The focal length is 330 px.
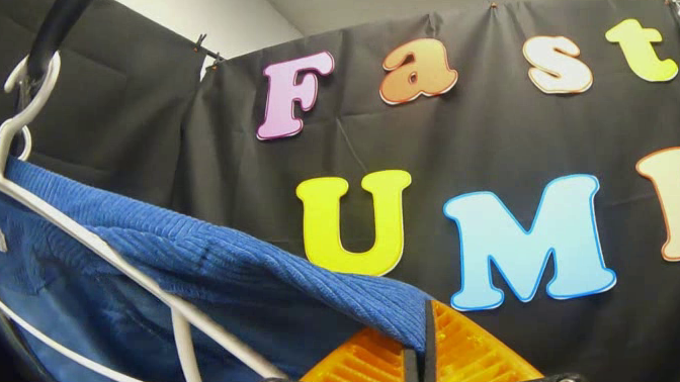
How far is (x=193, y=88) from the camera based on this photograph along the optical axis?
4.036ft

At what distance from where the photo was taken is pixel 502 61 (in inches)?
30.16

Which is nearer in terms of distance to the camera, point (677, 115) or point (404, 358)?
point (404, 358)

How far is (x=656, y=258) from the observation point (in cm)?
44.0

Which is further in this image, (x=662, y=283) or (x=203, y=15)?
(x=203, y=15)

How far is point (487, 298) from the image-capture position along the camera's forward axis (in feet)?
2.066

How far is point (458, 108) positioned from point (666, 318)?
0.831 meters

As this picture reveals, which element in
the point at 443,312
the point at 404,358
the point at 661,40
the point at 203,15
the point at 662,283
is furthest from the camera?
the point at 203,15

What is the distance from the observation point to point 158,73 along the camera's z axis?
1086 millimetres

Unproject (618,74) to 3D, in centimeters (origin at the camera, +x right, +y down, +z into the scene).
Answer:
(72.8, -34.4, 57.2)

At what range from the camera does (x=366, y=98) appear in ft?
3.088

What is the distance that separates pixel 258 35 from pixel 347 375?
8.300 feet

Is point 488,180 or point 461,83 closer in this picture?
point 488,180

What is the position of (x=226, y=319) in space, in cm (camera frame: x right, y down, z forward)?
(-6.4, 7.7, 15.3)

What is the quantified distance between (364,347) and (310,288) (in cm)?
3.2

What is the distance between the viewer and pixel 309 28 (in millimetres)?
2684

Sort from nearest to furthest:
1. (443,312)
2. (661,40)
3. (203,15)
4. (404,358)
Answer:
(404,358) < (443,312) < (661,40) < (203,15)

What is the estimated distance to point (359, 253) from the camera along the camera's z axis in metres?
0.827

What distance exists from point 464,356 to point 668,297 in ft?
2.468

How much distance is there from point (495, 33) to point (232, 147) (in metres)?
0.955

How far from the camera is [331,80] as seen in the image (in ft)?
3.308

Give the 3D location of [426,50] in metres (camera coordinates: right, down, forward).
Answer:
(0.250, -0.491, 0.884)

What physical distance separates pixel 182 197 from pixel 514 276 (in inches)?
40.30
